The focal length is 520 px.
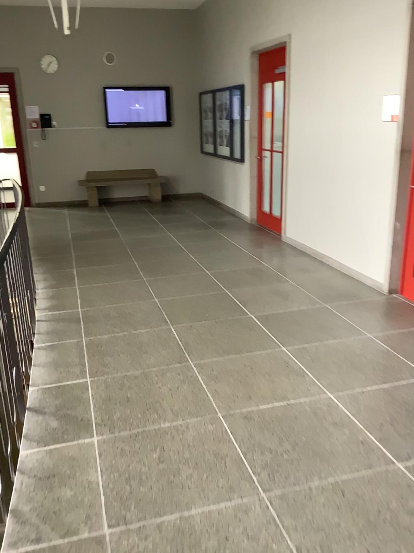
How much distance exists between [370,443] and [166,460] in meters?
1.03

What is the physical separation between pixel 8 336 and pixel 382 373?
227cm

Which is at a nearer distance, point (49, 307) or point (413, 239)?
point (413, 239)

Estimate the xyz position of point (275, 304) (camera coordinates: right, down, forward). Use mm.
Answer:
(601, 251, 4532)

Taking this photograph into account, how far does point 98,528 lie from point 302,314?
261 cm

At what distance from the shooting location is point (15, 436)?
262 cm

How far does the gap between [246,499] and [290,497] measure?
194mm

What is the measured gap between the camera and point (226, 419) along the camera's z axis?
9.41ft

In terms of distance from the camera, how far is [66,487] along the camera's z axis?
2370 millimetres

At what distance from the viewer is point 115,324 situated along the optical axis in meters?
4.26

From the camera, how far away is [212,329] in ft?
13.4

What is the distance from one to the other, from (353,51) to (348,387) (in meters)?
3.17

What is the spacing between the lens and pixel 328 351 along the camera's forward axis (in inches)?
144

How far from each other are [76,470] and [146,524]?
513 millimetres

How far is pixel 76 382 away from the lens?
10.9ft

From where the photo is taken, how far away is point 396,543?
6.57 feet

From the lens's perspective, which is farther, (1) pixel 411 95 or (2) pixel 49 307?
(2) pixel 49 307

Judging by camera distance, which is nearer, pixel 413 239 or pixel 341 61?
pixel 413 239

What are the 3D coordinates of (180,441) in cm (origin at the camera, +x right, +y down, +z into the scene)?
(-14, 86, 268)

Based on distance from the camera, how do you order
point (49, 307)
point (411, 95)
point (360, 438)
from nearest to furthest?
point (360, 438) → point (411, 95) → point (49, 307)

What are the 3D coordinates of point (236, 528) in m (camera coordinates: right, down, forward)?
(0.12, 1.03, 2.11)

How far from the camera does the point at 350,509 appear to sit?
7.19 feet

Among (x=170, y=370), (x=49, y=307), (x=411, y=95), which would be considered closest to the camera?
(x=170, y=370)
